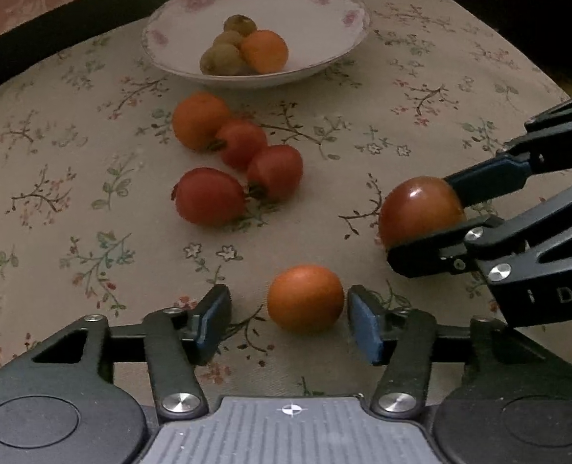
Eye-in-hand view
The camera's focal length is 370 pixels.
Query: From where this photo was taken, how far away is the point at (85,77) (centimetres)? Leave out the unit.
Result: 26.7
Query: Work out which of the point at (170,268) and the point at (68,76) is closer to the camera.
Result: point at (170,268)
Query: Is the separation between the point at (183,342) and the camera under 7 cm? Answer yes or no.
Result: No.
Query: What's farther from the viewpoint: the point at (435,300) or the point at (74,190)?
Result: point at (74,190)
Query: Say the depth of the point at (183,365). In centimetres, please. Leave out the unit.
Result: 7.6
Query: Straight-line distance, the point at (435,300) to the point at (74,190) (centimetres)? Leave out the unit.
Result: 21.8
